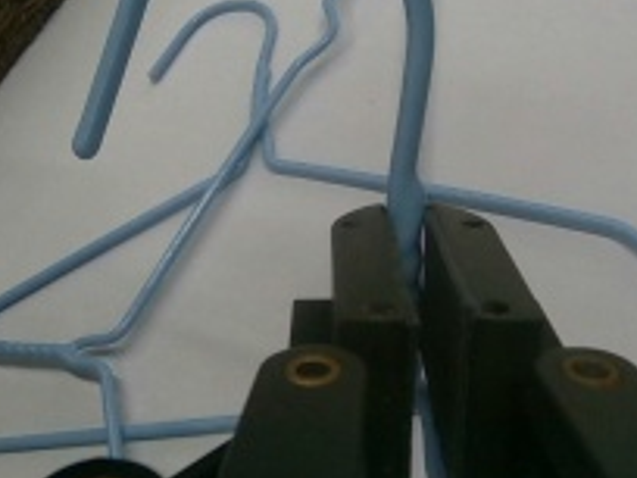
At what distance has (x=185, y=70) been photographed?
1.002 ft

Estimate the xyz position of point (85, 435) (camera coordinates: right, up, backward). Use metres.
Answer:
(-0.077, -0.065, -0.228)

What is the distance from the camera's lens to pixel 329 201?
247mm

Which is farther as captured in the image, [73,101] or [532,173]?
[73,101]

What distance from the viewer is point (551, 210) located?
217 mm

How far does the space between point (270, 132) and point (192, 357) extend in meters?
0.09

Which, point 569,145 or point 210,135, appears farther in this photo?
point 210,135

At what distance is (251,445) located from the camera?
0.06 meters

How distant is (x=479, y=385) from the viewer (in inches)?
3.10

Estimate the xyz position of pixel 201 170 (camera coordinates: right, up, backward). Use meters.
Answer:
(-0.047, 0.028, -0.274)

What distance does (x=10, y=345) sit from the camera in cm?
25.3

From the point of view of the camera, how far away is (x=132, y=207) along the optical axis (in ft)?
0.90

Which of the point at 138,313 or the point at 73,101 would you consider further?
the point at 73,101

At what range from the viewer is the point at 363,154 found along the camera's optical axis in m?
0.25

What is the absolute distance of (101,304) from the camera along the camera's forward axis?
256 millimetres

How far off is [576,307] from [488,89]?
9.2 centimetres

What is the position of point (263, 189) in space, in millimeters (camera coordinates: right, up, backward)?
(-20, 19, -259)

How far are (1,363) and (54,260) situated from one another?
44 millimetres

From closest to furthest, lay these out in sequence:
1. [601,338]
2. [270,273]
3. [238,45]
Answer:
[601,338] → [270,273] → [238,45]

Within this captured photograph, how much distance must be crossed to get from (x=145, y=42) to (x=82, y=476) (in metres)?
0.29

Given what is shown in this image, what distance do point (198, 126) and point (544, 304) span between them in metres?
0.16

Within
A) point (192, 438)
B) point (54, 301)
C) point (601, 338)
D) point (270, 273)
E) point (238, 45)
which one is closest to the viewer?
point (601, 338)
